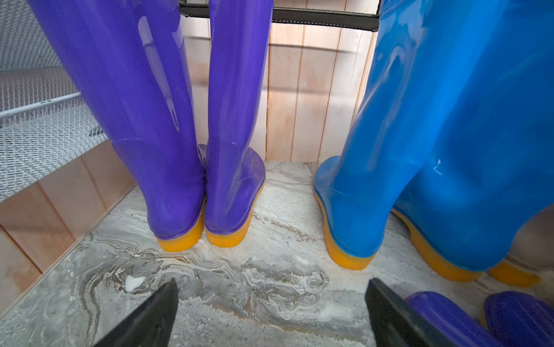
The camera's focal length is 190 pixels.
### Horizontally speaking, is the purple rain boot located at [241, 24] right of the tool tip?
no

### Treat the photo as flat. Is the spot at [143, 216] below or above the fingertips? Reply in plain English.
In the photo, the spot at [143, 216] is above the fingertips.

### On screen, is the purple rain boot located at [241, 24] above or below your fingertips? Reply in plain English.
The purple rain boot located at [241, 24] appears above the fingertips in the picture.

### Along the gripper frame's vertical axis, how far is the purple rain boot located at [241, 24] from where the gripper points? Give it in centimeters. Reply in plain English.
You need 11.5 cm up.

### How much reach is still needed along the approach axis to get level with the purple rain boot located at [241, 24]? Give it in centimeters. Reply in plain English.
Approximately 9.7 cm.

